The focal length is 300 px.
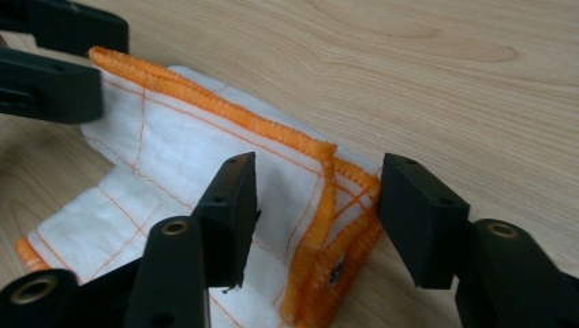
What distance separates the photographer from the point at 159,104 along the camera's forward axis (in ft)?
0.369

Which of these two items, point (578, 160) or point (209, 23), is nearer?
point (578, 160)

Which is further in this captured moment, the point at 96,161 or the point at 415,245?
the point at 96,161

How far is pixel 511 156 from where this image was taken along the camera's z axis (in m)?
0.130

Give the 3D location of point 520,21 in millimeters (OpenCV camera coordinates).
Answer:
(128, -79, 162)

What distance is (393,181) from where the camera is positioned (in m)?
0.089

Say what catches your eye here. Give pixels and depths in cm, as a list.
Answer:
- orange-edged white cloth (206,170): 11.3 cm

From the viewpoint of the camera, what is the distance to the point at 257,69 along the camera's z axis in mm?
191

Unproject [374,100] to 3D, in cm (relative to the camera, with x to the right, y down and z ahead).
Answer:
(4.6, -3.4, 15.9)

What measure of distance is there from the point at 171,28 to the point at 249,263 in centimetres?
20.9

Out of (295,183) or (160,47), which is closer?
(295,183)

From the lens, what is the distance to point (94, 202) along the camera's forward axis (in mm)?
158

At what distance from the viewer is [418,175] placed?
0.082 metres

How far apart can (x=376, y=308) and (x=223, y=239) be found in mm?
76

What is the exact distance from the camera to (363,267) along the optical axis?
0.121m

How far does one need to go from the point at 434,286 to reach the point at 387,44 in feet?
0.477

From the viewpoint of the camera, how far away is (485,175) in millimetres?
129

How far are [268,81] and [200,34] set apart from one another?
80mm
